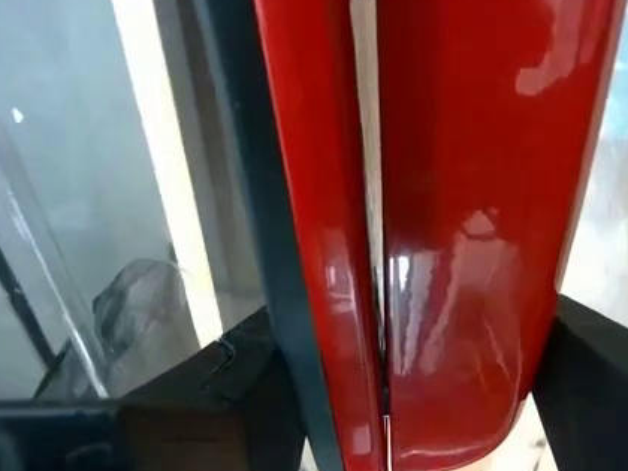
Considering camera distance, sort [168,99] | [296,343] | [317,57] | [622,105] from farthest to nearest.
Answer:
[168,99], [622,105], [296,343], [317,57]

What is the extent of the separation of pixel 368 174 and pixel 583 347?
44 mm

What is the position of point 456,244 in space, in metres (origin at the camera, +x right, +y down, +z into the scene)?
(0.019, 0.001, 0.064)

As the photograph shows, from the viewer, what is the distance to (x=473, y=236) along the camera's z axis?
0.206ft

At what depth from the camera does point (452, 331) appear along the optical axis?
0.072 m

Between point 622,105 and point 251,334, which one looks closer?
point 251,334

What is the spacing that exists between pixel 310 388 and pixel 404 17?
5.3 centimetres

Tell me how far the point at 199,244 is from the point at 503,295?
13.7cm

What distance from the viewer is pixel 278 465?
7.0cm

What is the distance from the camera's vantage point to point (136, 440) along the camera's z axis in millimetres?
37

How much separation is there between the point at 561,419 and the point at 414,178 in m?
0.052

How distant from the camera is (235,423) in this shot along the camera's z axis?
0.179 ft

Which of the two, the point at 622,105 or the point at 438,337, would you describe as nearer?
the point at 438,337

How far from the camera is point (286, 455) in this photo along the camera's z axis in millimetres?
72

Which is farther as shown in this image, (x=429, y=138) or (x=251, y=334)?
(x=251, y=334)

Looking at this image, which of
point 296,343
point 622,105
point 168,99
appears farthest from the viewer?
point 168,99

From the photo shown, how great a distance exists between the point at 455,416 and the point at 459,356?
14 millimetres

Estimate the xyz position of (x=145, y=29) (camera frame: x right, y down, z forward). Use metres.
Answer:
(-0.046, -0.058, 0.141)

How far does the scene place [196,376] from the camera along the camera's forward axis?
6.6cm

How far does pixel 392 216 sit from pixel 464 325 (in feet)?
0.071

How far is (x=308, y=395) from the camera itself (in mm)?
75

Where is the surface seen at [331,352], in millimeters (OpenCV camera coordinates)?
(3, 16, 69)

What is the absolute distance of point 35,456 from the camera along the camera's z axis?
0.124ft
